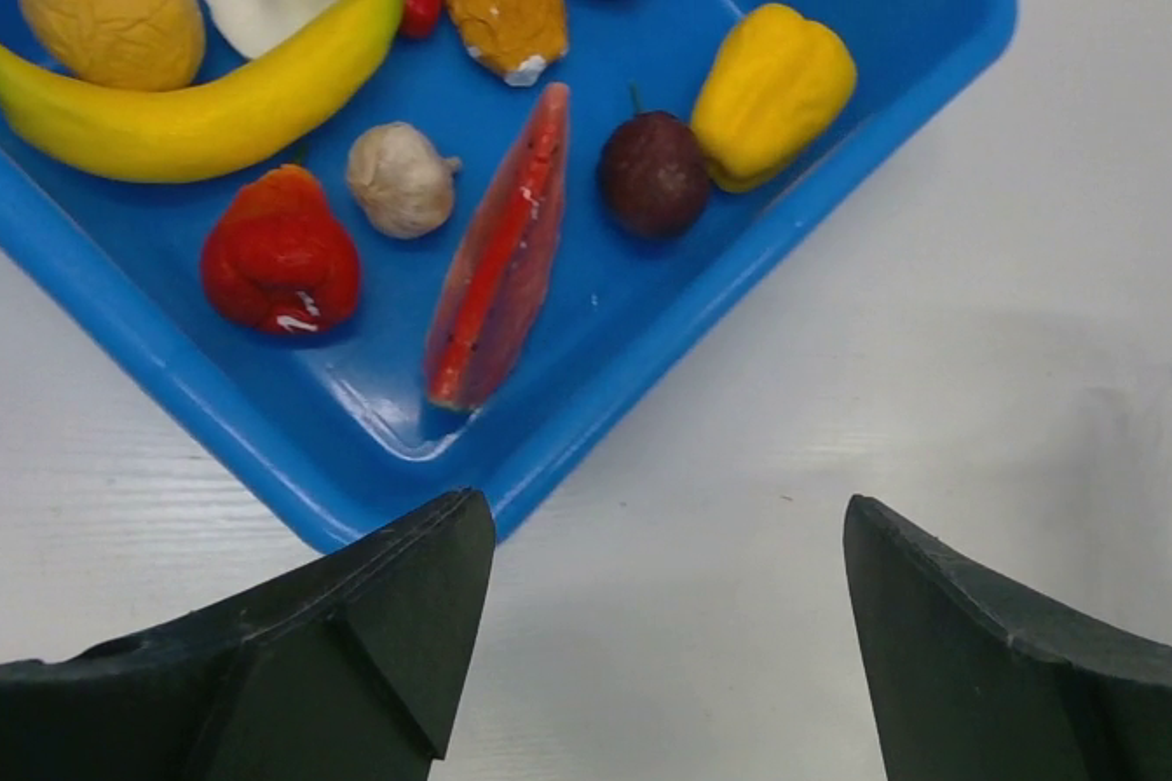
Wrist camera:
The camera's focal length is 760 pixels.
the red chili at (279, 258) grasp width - 5.7 cm.
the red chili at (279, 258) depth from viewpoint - 28.4 cm.
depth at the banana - 29.8 cm.
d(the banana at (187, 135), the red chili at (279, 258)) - 7.1 cm.
